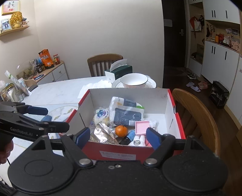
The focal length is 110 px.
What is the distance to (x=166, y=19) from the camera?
2.005 metres

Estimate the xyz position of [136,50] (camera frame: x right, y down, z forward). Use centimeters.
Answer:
(21.3, -61.8, 120.5)

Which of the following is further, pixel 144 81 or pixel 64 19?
pixel 64 19

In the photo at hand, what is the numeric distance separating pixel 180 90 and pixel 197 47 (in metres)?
2.460

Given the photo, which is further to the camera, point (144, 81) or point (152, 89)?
point (144, 81)

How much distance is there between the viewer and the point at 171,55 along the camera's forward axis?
2.533m

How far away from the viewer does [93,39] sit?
1152mm

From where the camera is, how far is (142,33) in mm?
1075

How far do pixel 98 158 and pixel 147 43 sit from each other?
49.92 inches

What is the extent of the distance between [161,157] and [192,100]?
18.06 inches

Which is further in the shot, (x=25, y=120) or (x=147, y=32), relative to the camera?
(x=147, y=32)

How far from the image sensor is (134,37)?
3.640 feet

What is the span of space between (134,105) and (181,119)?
1.084 feet

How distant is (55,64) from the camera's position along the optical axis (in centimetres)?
127.7

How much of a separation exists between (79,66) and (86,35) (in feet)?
1.376

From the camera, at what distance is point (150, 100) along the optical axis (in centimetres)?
37.6

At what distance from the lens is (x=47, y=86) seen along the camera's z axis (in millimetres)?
773

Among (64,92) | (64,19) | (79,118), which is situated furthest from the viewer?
(64,19)

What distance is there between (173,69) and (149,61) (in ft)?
5.613

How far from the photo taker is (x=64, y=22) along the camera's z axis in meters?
1.005

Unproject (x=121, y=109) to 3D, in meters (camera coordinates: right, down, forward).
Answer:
(0.010, 0.020, 0.358)

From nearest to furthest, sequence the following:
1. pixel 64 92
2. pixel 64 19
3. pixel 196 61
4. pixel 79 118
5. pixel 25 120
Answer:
pixel 25 120, pixel 79 118, pixel 64 92, pixel 64 19, pixel 196 61

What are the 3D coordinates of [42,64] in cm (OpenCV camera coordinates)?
(-97.4, -49.3, 113.9)
